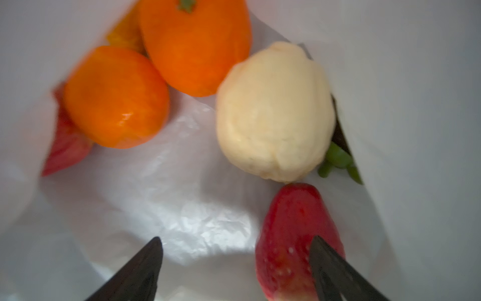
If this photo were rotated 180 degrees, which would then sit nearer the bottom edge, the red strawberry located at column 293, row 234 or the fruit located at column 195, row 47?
The fruit
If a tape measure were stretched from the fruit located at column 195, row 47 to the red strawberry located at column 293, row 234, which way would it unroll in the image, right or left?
Right
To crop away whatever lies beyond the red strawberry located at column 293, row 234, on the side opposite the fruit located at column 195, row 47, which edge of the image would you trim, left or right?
Right
